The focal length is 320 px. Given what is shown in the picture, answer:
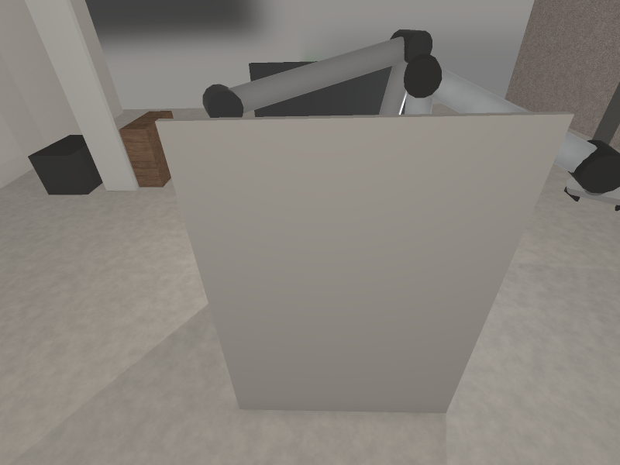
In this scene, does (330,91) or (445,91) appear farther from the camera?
(330,91)

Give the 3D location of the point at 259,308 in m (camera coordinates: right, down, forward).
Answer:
(-0.157, 0.236, 1.002)

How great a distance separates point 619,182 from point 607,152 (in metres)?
0.076

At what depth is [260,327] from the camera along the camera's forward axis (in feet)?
3.455

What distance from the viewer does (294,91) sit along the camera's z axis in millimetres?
853

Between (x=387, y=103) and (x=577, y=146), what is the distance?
0.497 meters

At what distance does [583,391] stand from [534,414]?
27.6 cm

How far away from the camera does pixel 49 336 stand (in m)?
1.693

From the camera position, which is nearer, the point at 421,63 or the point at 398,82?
the point at 421,63

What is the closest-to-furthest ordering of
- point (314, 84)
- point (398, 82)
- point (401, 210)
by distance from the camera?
point (401, 210), point (314, 84), point (398, 82)

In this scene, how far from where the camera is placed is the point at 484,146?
2.261 ft

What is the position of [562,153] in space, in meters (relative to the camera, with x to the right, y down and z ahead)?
(0.589, -0.184, 0.756)

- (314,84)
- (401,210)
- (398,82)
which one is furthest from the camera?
(398,82)

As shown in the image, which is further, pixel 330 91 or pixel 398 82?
pixel 330 91

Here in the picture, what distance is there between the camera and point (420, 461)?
1.190 meters

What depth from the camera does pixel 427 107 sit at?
87.6 cm

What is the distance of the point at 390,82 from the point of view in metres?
0.982

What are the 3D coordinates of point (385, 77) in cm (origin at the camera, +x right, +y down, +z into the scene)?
(36.5, -74.7, 156.5)

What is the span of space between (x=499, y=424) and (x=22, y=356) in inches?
86.58

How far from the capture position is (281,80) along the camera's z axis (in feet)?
2.731

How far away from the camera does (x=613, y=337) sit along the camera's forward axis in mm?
1603

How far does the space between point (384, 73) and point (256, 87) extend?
3.181ft

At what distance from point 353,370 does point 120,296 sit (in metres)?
1.485
